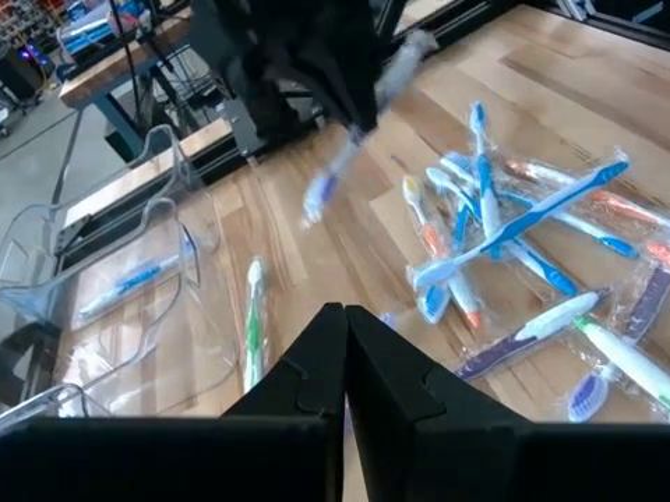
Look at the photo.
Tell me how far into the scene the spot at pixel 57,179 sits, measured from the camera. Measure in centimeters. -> Its depth is about 333.5 centimeters.
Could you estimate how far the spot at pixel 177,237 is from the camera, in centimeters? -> Roughly 57.1 centimeters from the viewpoint.
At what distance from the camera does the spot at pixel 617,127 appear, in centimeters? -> It's about 41.1 centimeters away.
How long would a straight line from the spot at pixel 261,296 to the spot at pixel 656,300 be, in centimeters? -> Roughly 31.0 centimeters.
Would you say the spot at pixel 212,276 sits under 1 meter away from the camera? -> Yes.
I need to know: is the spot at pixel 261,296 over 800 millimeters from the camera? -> No.
